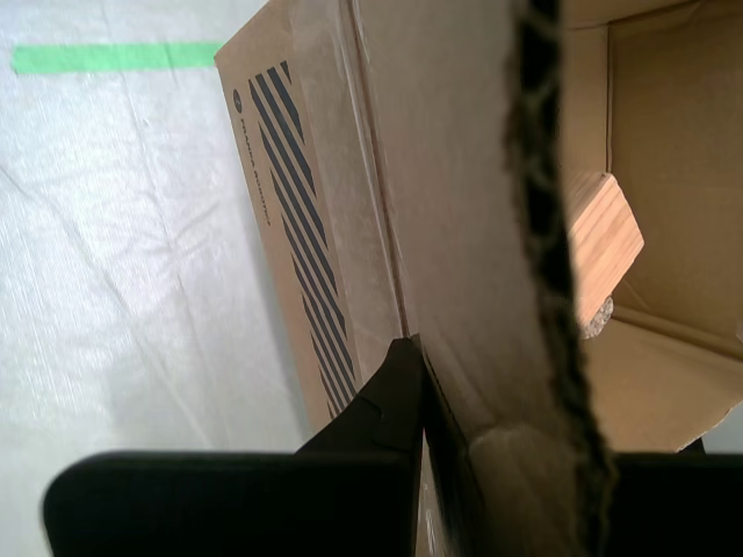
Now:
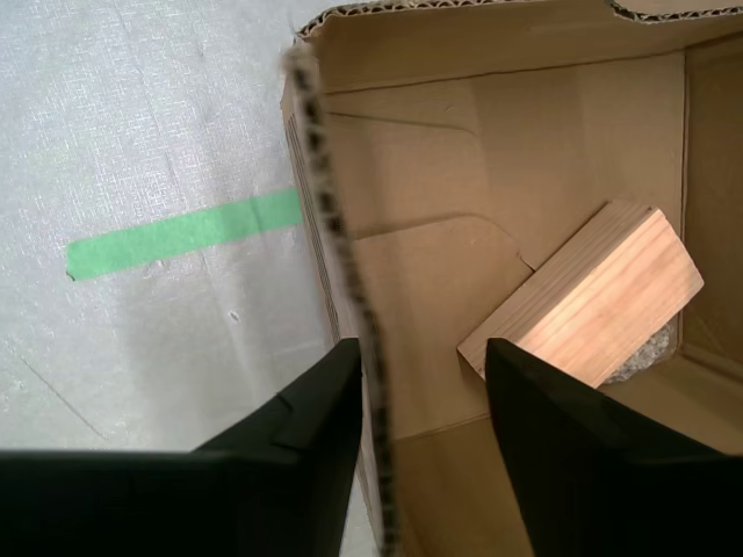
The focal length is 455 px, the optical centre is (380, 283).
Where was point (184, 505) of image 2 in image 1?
on the gripper
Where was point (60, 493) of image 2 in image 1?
on the gripper
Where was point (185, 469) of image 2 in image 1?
on the gripper
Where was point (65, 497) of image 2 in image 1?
on the gripper
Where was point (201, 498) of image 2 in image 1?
on the gripper
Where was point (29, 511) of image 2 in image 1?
on the gripper
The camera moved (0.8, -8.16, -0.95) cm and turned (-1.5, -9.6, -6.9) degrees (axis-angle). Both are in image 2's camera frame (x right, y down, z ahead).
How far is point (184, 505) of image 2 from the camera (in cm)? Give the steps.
Same point in image 1: it moves with the camera, so can't triangulate
Depth by eye ≈ 3.4 cm
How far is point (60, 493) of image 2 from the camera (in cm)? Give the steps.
Same point in image 1: it moves with the camera, so can't triangulate
Depth by eye ≈ 3.3 cm
